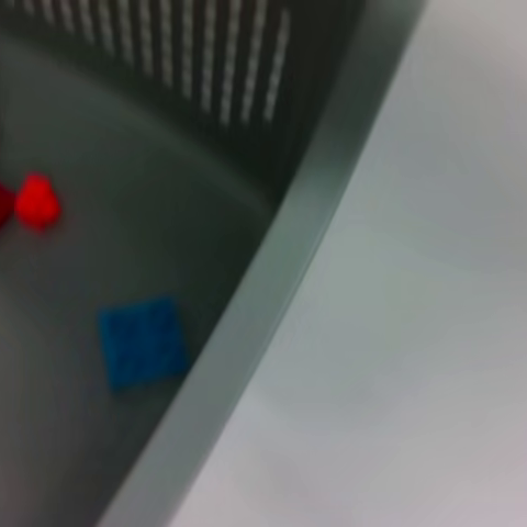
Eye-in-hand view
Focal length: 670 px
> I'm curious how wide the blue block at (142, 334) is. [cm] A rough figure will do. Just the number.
3
